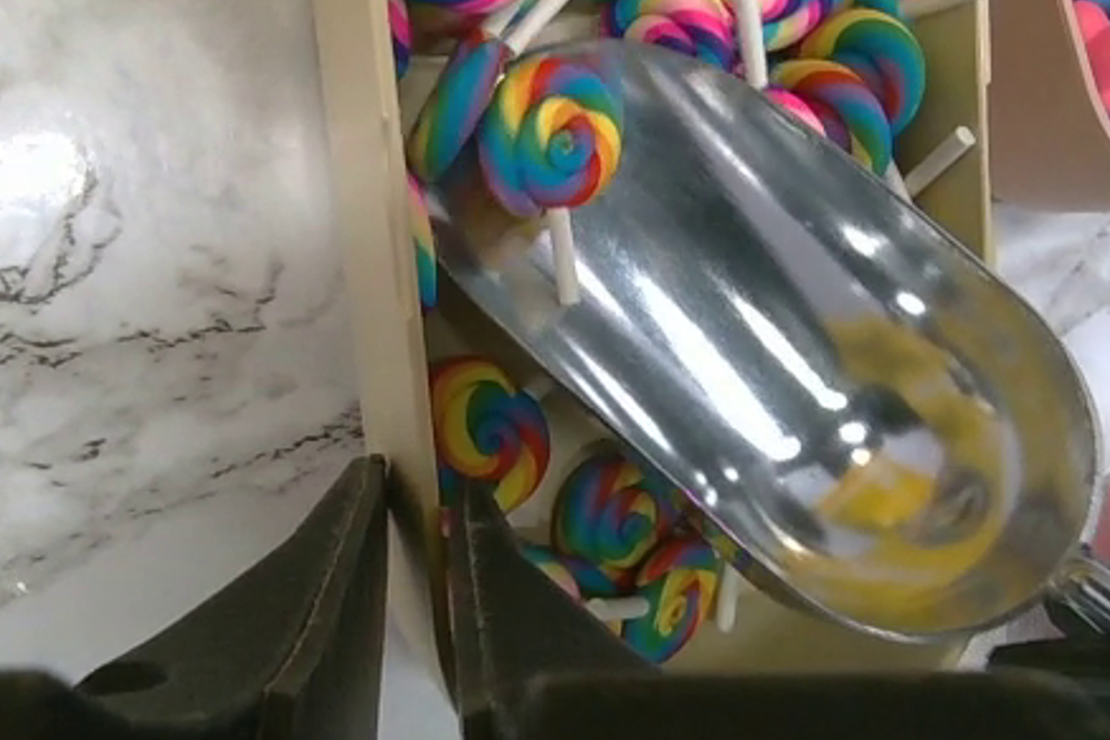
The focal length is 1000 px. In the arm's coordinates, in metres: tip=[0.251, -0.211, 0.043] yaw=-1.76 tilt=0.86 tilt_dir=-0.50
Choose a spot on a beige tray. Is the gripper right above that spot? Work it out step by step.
Beige tray: at (338, 140)
Spot straight below the gripper: (422, 504)
Gap right in the image ~ -0.011 m
Gap up in the image ~ 0.055 m
Image right, in the arm's axes = (cos(yaw), sin(yaw)) = (cos(-1.76), sin(-1.76)) = (-0.188, -0.982)
Image up, in the arm's axes = (-sin(yaw), cos(yaw)) = (0.982, -0.188)
Move = gap right * image right + gap up * image up = -0.011 * (-0.188, -0.982) + 0.055 * (0.982, -0.188) = (0.056, 0.000) m
New position = tip + move = (0.251, -0.211) + (0.056, 0.000) = (0.307, -0.211) m
Distance to move = sqrt(0.056**2 + 0.000**2) = 0.056 m
Lined up (within 0.02 m)? 0.056 >= 0.02, so no
